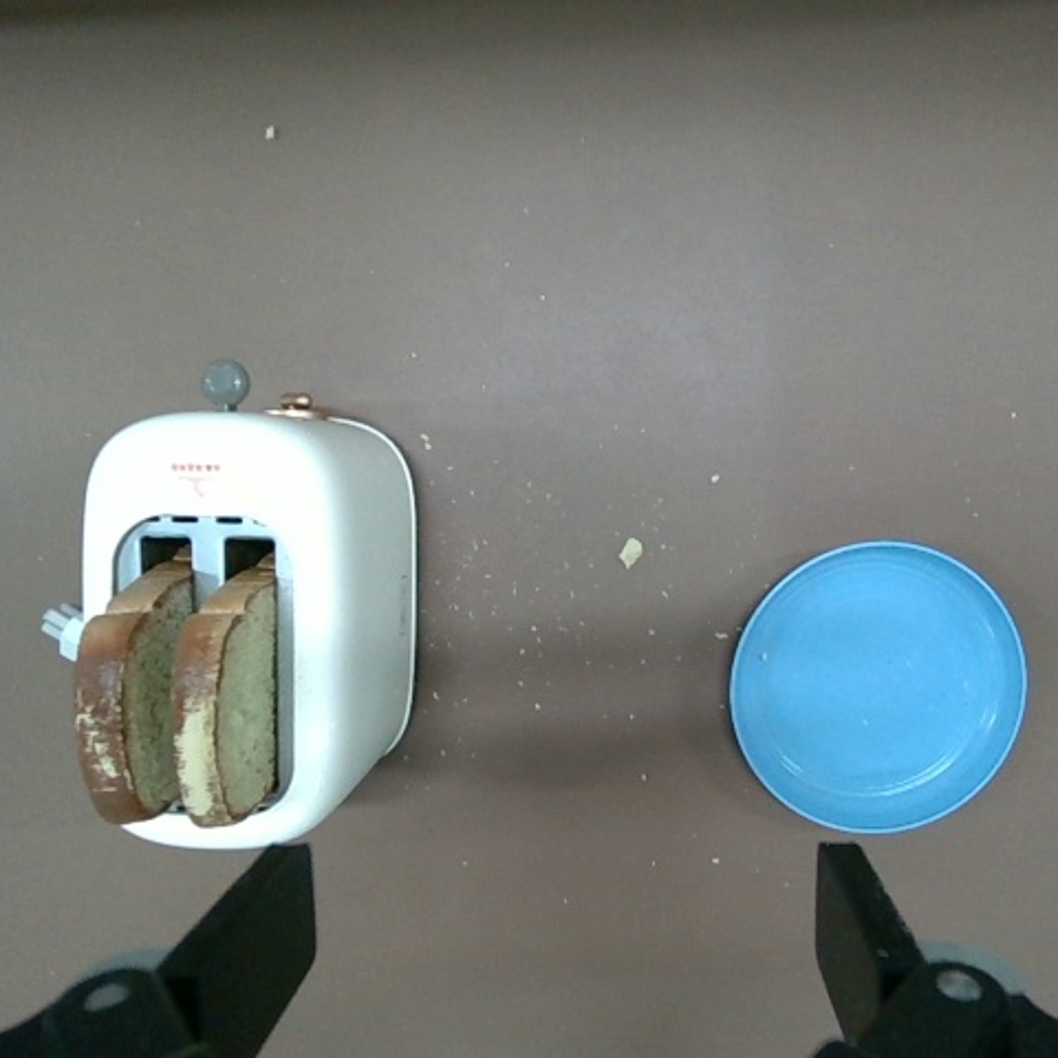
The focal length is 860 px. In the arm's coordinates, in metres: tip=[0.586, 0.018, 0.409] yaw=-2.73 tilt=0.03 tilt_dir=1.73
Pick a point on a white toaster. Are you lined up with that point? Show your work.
White toaster: at (351, 574)
Spot straight below the gripper: (611, 561)
Offset right in the picture ≈ -0.131 m
Offset up in the picture ≈ 0.016 m
Picture right, in the arm's axes = (cos(yaw), sin(yaw)) = (cos(-2.73), sin(-2.73)) = (-0.916, -0.400)
Picture up, in the arm's axes = (-sin(yaw), cos(yaw)) = (0.400, -0.916)
Move = offset right * picture right + offset up * picture up = -0.131 * (-0.916, -0.400) + 0.016 * (0.400, -0.916) = (0.126, 0.038) m
Target = tip + move = (0.586, 0.018) + (0.126, 0.038) = (0.712, 0.056) m
Distance to move = sqrt(0.126^2 + 0.038^2) = 0.132 m
Lined up (within 0.02 m)? 0.132 >= 0.02, so no
